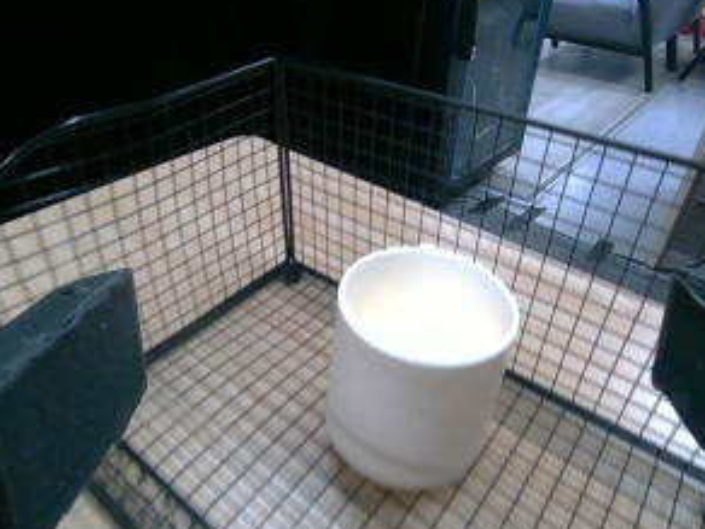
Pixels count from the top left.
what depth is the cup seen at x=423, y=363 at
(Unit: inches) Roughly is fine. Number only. 8
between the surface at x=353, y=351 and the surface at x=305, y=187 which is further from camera surface at x=305, y=187
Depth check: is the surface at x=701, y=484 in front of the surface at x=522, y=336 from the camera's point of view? Yes.
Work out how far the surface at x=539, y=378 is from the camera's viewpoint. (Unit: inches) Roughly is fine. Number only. 13
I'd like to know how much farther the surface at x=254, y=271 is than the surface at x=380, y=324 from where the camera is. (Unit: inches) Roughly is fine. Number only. 5
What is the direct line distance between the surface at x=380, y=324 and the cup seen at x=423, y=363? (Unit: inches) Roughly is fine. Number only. 3
